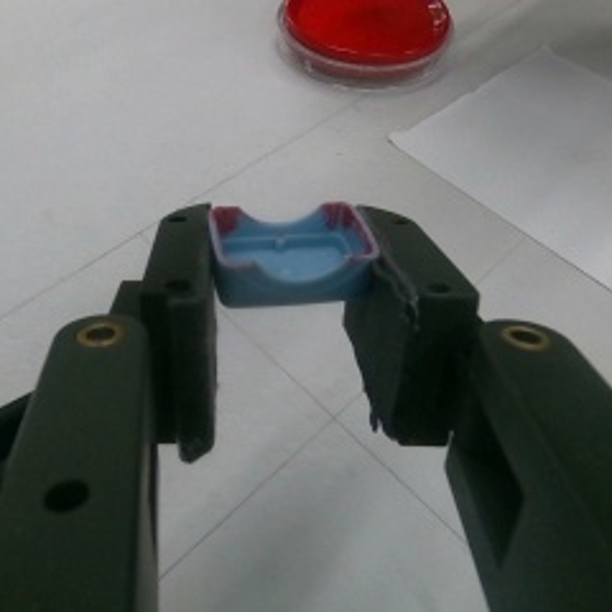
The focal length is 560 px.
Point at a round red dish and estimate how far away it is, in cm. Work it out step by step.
Location: (363, 31)
Opposite edges: (289, 34), (447, 34)
Apparent size = 447 - 289 = 158 px
Real size: about 7.1 cm
Distance from the camera = focal length * real size / apparent size = 560 * 7.1 / 158 = 25.2 cm
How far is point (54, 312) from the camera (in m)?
0.174
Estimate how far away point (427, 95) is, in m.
0.241
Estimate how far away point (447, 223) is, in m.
0.198
